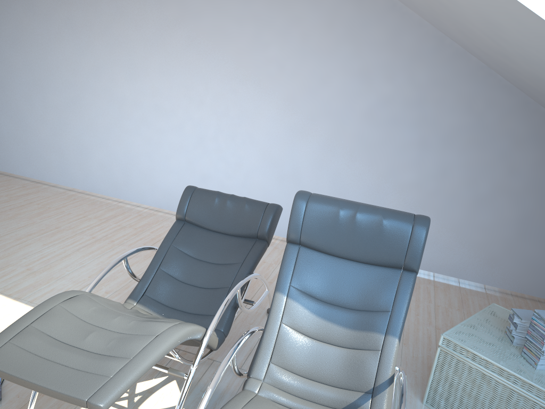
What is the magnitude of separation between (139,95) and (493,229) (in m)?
4.02

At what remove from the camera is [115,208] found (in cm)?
560

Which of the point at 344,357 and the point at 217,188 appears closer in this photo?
the point at 344,357

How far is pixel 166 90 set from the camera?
17.3 ft

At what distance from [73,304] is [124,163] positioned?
363 centimetres

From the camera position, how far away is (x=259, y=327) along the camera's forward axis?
8.26ft

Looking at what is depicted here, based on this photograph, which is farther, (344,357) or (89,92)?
(89,92)

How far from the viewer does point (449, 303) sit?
434 cm

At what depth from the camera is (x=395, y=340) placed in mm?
2311

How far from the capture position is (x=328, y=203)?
2.57 m

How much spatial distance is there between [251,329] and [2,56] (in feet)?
17.4

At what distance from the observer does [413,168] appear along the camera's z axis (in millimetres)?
4665

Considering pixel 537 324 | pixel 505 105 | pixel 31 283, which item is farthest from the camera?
pixel 505 105

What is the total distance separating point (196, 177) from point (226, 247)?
2.30 metres

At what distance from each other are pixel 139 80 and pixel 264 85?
1.48 m

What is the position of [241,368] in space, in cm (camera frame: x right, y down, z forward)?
(-20, 107, 307)

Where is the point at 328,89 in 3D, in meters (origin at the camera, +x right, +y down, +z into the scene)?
(0.56, -1.15, 4.72)

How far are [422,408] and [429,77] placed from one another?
292cm

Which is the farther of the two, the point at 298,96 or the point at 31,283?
the point at 298,96

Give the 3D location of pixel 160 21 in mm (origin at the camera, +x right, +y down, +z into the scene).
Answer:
(-1198, -1965, 5072)

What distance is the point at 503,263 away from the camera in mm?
4635

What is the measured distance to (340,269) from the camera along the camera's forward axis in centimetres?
254

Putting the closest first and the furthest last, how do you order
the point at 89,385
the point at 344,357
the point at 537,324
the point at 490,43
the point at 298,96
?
the point at 89,385 < the point at 344,357 < the point at 537,324 < the point at 490,43 < the point at 298,96
